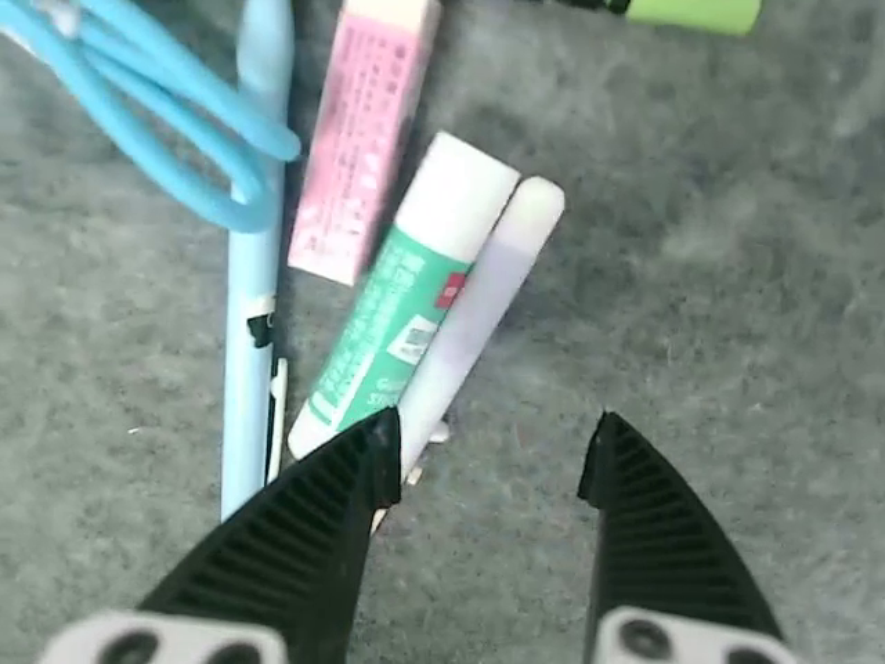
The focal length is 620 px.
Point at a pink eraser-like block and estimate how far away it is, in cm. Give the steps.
Pixel: (382, 44)
Opposite edges: (317, 123), (402, 145)
Size in the image = sqrt((402 - 317)**2 + (145 - 123)**2) = 88 px
True size ~ 2.0 cm
Distance = focal length * true size / size in the image = 620 * 2.0 / 88 = 14.1 cm
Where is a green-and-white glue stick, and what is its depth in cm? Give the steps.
Pixel: (459, 192)
Opposite edges: (362, 290), (435, 329)
Size in the image = sqrt((435 - 362)**2 + (329 - 290)**2) = 83 px
True size ~ 2.0 cm
Distance = focal length * true size / size in the image = 620 * 2.0 / 83 = 14.9 cm
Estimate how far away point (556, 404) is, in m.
0.17
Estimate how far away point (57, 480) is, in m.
0.19
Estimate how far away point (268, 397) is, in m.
0.17
